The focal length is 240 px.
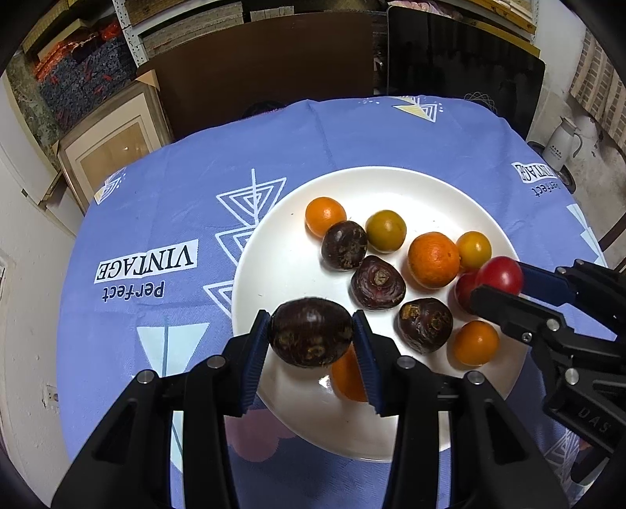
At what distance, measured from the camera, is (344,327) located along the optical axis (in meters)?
0.105

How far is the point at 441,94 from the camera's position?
722mm

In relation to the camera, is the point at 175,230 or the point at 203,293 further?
the point at 175,230

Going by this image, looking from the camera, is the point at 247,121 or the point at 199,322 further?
the point at 247,121

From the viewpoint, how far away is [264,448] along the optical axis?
0.143 metres

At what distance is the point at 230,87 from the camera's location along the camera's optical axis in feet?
2.265

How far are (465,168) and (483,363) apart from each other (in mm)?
249

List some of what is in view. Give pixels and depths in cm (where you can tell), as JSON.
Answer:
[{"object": "white plate", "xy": [391, 188], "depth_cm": 22.8}, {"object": "brown board", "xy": [266, 67], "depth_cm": 65.5}, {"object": "white kettle", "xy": [563, 142]}, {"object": "blue cloth", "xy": [164, 219], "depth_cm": 26.5}, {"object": "dark brown water chestnut", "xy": [310, 332]}]

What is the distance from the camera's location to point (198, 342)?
0.189 meters

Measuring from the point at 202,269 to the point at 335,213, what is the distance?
0.460 feet

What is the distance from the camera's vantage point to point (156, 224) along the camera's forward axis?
0.858ft

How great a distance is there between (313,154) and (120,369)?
342mm

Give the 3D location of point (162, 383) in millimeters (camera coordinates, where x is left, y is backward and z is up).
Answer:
(50, -63, -43)

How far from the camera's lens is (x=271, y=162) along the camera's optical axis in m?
0.292

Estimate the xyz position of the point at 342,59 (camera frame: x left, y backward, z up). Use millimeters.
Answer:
(-120, -667, 738)

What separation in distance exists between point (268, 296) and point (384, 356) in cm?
12.5

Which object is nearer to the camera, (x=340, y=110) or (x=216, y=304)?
(x=216, y=304)

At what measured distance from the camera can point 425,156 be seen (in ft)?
0.902
